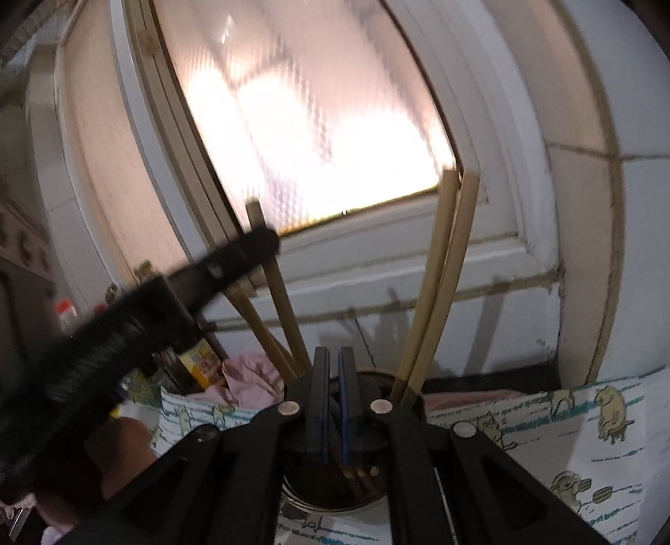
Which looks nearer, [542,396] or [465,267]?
[542,396]

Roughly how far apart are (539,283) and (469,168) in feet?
0.432

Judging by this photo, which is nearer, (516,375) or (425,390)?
(516,375)

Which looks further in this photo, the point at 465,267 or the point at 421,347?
the point at 465,267

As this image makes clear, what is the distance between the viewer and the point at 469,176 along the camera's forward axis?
0.095 meters

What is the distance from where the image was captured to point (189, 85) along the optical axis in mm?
302

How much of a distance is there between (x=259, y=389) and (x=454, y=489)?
1.071ft

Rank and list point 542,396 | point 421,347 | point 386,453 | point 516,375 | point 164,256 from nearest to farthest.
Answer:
point 386,453 < point 421,347 < point 542,396 < point 516,375 < point 164,256

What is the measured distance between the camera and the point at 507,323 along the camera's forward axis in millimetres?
209

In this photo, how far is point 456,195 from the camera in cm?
9.7

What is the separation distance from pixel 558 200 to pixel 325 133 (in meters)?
0.253

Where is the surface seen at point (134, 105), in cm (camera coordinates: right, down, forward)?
(-27.1, -23.3, 24.0)

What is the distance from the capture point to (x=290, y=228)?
1.221ft

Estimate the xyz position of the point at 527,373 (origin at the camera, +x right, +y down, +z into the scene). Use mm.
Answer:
(197, 100, 210)

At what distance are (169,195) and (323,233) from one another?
0.680 ft

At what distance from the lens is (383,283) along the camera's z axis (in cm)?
25.8

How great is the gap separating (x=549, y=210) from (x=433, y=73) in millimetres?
166

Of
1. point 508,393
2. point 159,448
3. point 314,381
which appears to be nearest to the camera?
point 314,381

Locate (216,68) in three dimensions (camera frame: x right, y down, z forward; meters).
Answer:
(-0.168, -0.296, 0.279)

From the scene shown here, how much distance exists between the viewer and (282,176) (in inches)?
13.23

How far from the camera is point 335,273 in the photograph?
321mm

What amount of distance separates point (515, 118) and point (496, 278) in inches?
5.41

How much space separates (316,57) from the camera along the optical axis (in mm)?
241
